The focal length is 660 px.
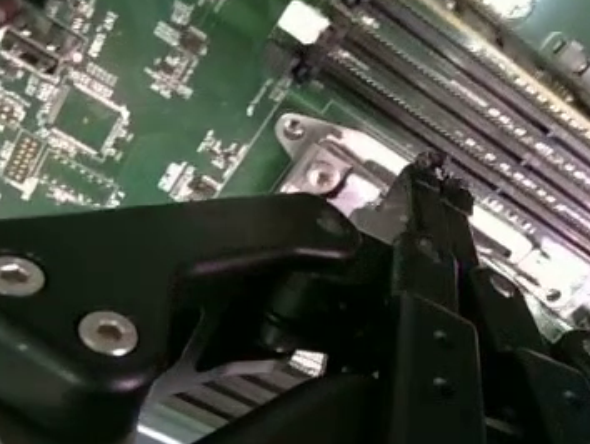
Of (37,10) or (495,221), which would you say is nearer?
(37,10)

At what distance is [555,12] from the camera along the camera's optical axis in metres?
0.153

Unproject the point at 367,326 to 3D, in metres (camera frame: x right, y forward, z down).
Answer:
(0.012, 0.107, 0.017)

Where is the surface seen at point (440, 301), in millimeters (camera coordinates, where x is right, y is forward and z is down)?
(24, 105, 13)

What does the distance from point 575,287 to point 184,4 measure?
137mm

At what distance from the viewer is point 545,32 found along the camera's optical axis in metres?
0.156

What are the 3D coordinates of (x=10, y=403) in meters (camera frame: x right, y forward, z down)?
(-0.030, 0.072, 0.019)

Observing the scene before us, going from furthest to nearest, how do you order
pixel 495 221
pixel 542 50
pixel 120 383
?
pixel 495 221 → pixel 542 50 → pixel 120 383

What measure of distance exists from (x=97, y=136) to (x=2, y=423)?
121 mm

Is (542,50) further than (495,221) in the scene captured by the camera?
No

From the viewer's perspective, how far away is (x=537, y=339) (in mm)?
108

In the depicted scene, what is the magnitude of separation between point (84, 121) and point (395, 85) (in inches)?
3.23

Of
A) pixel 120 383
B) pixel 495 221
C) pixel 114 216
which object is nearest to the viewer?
pixel 120 383

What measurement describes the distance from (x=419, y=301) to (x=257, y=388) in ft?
0.441

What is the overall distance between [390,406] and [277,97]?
0.364 ft

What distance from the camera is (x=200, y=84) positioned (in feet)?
0.566

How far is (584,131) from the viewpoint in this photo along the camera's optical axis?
0.541ft

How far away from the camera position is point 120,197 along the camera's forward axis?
192 mm

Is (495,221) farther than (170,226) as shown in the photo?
Yes

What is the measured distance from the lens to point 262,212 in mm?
107

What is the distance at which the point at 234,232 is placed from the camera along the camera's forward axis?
3.90 inches

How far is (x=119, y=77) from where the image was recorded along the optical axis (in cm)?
17.4

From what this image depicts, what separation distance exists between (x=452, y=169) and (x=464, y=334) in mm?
87
